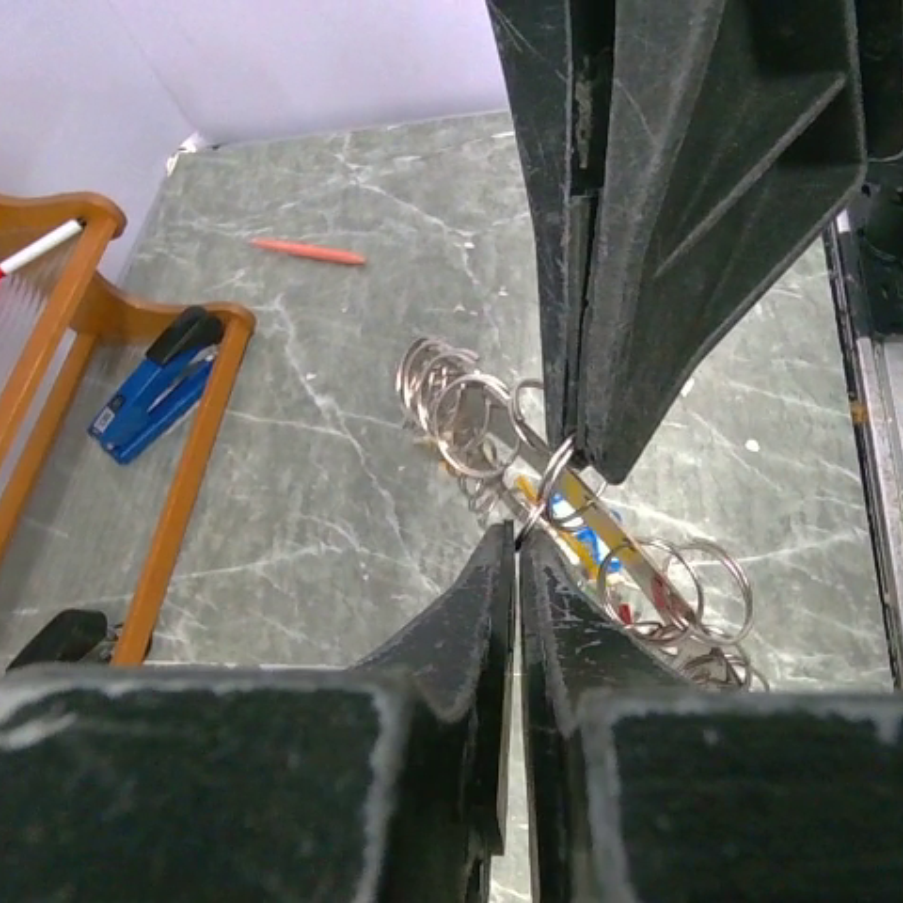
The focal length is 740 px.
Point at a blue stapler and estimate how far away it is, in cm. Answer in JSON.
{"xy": [166, 384], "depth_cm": 64.8}
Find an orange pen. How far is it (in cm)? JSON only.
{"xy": [333, 254], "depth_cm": 73.0}
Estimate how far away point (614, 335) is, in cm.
11.9
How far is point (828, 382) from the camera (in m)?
0.560
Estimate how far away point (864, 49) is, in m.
0.126
